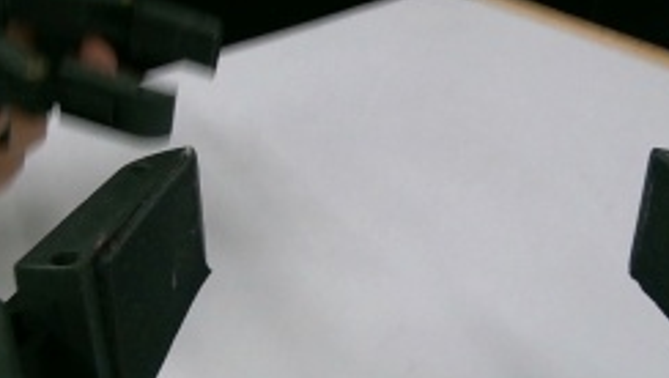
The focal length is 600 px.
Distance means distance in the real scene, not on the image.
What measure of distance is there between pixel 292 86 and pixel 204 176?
113 mm

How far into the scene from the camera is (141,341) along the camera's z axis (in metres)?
0.078

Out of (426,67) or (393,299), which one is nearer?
(393,299)

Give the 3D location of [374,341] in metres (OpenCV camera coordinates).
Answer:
(0.018, 0.067, 0.265)

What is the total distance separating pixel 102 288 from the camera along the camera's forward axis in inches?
2.76

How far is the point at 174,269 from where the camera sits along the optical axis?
88 mm

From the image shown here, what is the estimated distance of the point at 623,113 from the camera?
39.2 centimetres

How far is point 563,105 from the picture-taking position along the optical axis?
403 millimetres

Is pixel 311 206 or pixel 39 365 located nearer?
pixel 39 365

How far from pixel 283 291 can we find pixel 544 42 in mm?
321

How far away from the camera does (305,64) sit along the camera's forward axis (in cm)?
46.6

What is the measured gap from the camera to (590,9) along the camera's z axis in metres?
1.364

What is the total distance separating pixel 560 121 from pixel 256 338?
0.246 m

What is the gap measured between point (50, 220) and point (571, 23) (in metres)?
0.434

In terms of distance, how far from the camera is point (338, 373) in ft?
0.830

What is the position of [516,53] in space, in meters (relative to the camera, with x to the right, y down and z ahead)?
(0.146, -0.109, 0.465)

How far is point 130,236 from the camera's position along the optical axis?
7.5cm

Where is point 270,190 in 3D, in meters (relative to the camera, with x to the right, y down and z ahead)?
(-0.037, 0.000, 0.348)

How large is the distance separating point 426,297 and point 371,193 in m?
0.081

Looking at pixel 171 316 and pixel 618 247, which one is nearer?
pixel 171 316

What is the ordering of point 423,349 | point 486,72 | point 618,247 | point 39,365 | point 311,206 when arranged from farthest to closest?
1. point 486,72
2. point 311,206
3. point 618,247
4. point 423,349
5. point 39,365

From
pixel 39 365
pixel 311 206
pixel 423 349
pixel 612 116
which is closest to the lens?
pixel 39 365

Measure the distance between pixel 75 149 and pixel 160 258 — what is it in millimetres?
341
